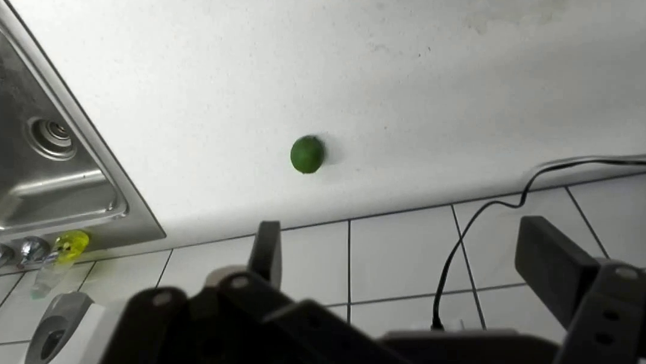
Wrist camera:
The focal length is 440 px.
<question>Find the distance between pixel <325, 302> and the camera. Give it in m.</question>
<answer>0.754 m</answer>
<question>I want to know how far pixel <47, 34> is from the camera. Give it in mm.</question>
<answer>684 mm</answer>
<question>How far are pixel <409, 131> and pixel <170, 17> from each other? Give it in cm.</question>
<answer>42.3 cm</answer>
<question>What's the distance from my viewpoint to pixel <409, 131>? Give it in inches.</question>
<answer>29.9 in</answer>
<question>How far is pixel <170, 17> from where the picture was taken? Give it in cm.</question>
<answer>65.8 cm</answer>
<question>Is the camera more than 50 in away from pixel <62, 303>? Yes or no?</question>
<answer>no</answer>
